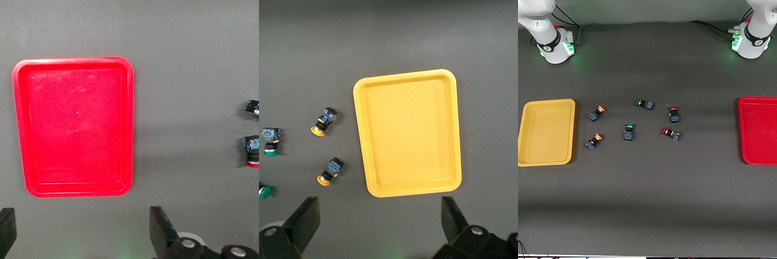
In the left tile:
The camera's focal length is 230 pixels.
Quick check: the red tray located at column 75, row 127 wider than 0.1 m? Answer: yep
